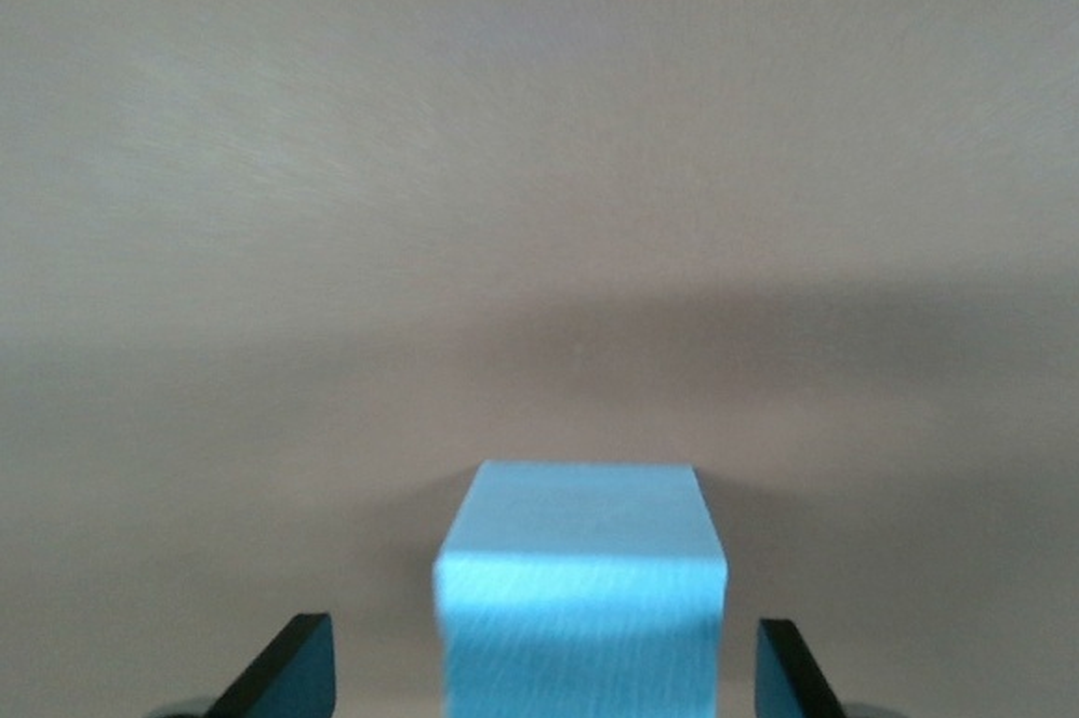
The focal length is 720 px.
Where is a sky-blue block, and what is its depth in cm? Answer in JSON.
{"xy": [581, 573], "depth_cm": 14.6}
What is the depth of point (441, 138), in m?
0.186
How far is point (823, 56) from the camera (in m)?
0.182
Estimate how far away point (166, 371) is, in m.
0.198
